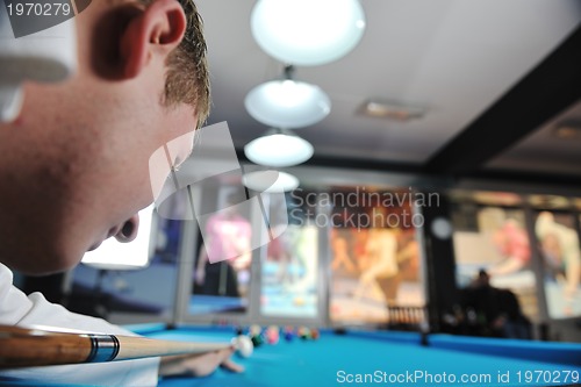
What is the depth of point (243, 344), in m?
1.480
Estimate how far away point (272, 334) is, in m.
2.552
